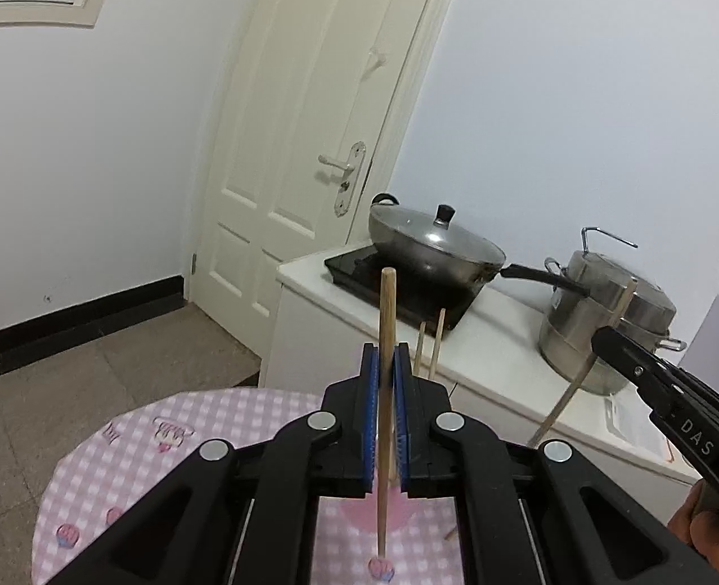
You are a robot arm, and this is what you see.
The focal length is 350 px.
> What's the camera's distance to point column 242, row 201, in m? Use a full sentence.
Point column 242, row 201 sits 1.353 m from the camera.
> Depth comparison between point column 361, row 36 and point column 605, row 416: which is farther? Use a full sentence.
Comparing how far point column 361, row 36 and point column 605, row 416 are from the camera, the farther is point column 361, row 36.
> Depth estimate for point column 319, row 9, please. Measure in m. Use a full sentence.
Point column 319, row 9 appears at a camera distance of 0.958 m.
